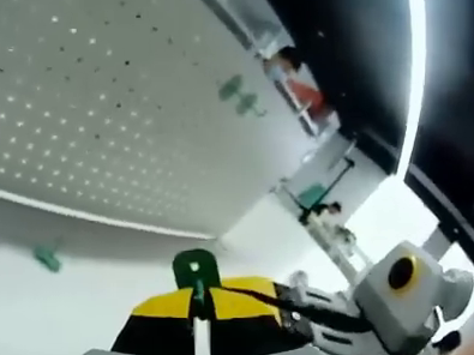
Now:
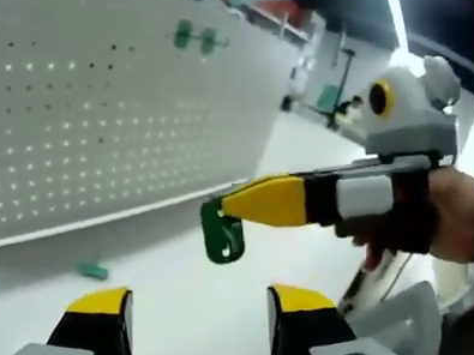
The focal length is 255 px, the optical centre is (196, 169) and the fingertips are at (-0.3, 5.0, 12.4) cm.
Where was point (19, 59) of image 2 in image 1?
[69, 18]
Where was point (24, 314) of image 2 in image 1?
out of view
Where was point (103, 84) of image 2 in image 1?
[127, 86]
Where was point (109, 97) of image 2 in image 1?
[126, 101]
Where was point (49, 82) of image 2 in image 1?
[81, 56]
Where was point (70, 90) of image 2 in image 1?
[95, 74]
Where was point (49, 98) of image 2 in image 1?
[73, 71]
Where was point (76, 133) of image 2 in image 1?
[78, 117]
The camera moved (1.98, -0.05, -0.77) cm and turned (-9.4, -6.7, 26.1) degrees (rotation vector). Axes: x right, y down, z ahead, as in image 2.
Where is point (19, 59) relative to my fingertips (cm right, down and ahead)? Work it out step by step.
In image 1: (69, 18)
Lens distortion: too large to triangulate
Depth by eye ≈ 21.0 cm
Right of the camera ≈ -19.3 cm
Down from the camera ≈ -12.1 cm
From the fingertips = (right, down, depth) - fingertips = (-19.3, -12.1, 21.0) - (-0.3, 5.0, 12.4) = (-19.0, -17.1, 8.6) cm
Is that point where the fingertips would close? no
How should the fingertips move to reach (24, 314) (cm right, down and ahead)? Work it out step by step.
In image 1: out of view, so can't triangulate
Depth by eye ≈ 22.1 cm
Right of the camera ≈ -21.0 cm
Down from the camera ≈ 17.7 cm
From the fingertips = (right, down, depth) - fingertips = (-21.0, 17.7, 22.1) - (-0.3, 5.0, 12.4) = (-20.7, 12.7, 9.7) cm
Is that point where the fingertips would close? no
